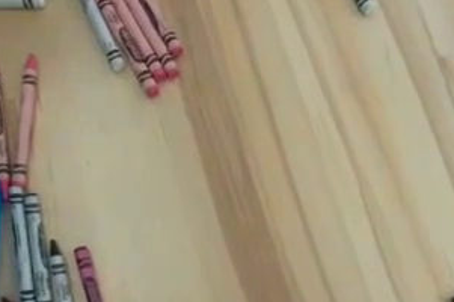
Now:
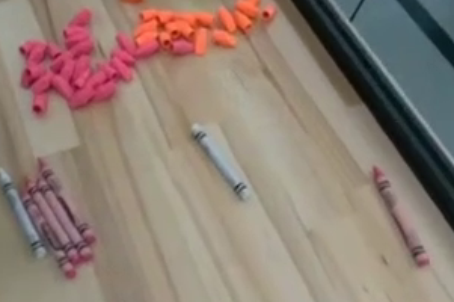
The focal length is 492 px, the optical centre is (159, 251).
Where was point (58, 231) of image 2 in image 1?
[138, 39]
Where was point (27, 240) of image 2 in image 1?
[103, 50]
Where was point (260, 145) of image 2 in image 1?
out of view
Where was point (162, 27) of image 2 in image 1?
out of view
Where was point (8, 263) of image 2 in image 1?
[79, 75]
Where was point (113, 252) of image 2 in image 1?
[203, 70]
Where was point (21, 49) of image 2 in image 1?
out of view
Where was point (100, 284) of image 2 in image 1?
[186, 106]
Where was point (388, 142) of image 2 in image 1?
out of view
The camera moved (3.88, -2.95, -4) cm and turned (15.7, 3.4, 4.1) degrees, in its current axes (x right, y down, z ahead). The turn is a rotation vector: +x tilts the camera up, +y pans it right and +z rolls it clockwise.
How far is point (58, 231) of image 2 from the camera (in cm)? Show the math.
In image 1: (138, 39)
Lens distortion: small
Corrected for the turn = (138, 39) rotated by (-15.7, -3.4, -4.1) degrees = (102, 187)
Shift in x = 102 − 58 = 44 px
Pixels from centre = 102 − 159 = -57 px
Depth = (focal length × move right − pixels from centre × move ahead) ÷ shift = (492 × 3.88 − (-57) × (-4)) ÷ 44 = (1908.96 − 228) ÷ 44 = 1680.96 ÷ 44 = 38.2 cm
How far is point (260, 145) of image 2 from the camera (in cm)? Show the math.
In image 1: out of view, so can't triangulate
Estimated depth ≈ 42.4 cm
